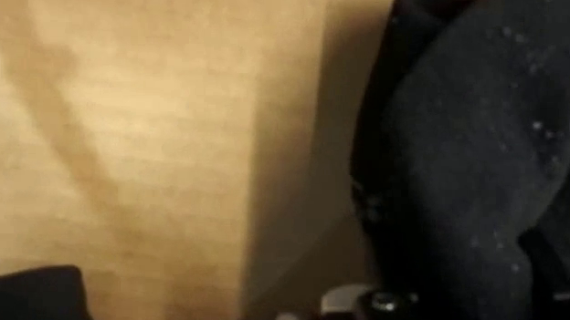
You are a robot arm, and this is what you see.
[request] Give me the range from the camera to the folded black sock at x=526, y=101. Measure in mm.
[reply] Somewhere near 142 millimetres.
[request] Quick one: depth of the surface at x=479, y=252? Measure in mm.
[reply] About 131 millimetres from the camera.
[request] Camera distance of the surface at x=184, y=205? Measure in mm.
[reply] Somewhere near 188 millimetres.
[request] Need depth of the surface at x=566, y=228 from the camera. Measure in mm.
[reply] 162 millimetres, roughly.
[request] How far away from the viewer does the surface at x=153, y=42 sit? Measure in mm.
[reply] It's roughly 183 millimetres from the lens.
[request] I'd like the distance from the camera to the surface at x=200, y=81. Measure in mm.
[reply] The camera is 183 millimetres from the surface at x=200, y=81.
[request] Compute the depth of the surface at x=217, y=212 in camera coordinates. Measure in mm.
[reply] Looks like 188 millimetres.
